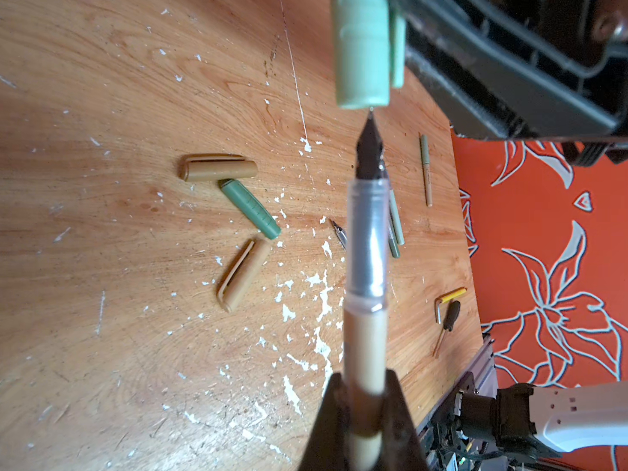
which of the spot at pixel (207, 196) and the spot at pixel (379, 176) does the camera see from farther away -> spot at pixel (207, 196)
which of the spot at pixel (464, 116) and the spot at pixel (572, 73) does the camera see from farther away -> spot at pixel (464, 116)
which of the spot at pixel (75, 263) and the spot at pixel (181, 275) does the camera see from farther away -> spot at pixel (181, 275)
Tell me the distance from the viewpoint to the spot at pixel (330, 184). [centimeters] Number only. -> 33.6
